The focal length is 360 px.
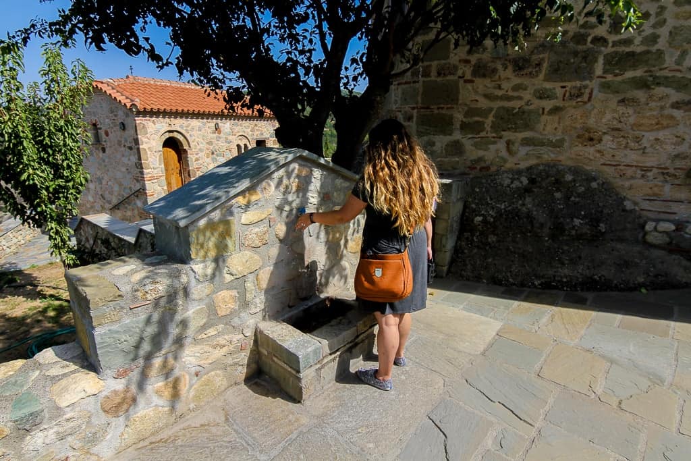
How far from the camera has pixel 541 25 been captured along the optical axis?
385 centimetres

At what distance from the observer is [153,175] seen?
480 inches

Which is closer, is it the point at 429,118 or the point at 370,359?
the point at 370,359

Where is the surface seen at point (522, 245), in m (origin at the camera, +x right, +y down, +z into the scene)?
(1.94, 0.16, 3.96)

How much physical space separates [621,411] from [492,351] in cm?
76

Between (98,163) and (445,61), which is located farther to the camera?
(98,163)

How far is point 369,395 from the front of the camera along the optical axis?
213 centimetres

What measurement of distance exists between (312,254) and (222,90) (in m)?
2.83

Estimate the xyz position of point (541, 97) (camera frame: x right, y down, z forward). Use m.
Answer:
(2.15, -1.46, 3.97)

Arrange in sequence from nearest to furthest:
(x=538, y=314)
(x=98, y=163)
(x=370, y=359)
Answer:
(x=370, y=359), (x=538, y=314), (x=98, y=163)

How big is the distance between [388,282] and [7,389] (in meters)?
1.82

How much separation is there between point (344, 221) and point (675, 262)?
349 centimetres

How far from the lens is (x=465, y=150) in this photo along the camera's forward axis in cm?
443

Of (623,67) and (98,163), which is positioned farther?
(98,163)

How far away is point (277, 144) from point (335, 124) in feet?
47.9

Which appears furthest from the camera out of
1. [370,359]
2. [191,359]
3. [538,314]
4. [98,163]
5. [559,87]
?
[98,163]

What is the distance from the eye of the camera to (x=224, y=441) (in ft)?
5.92

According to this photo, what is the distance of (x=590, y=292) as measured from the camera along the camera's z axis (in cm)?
352

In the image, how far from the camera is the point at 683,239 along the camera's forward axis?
3.49 m

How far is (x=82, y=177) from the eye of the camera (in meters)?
5.79

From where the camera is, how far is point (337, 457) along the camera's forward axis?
67.9 inches

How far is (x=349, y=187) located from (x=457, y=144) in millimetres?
2330

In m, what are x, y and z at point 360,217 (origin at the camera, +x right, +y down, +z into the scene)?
(0.13, -0.11, 3.03)
